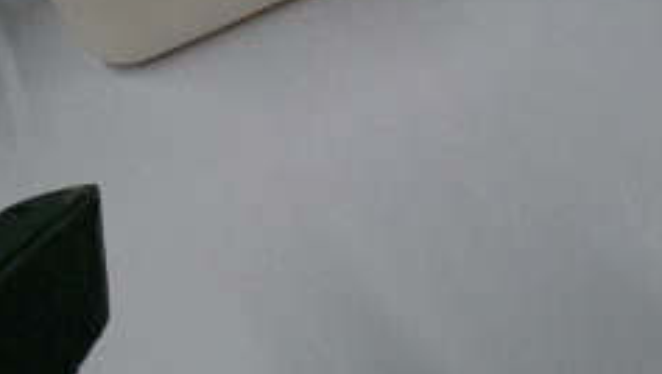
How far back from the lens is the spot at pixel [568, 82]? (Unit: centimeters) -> Roughly 29.2 centimeters.
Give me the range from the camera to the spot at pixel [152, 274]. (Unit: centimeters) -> Roughly 25.3 centimeters.
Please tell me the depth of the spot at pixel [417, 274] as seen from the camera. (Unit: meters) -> Roughly 0.233 meters.
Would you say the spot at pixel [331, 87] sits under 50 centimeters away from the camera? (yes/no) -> Yes.
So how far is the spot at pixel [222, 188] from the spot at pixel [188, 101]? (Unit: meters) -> Roughly 0.068 meters.
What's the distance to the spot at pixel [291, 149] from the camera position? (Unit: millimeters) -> Roughly 288 millimeters.
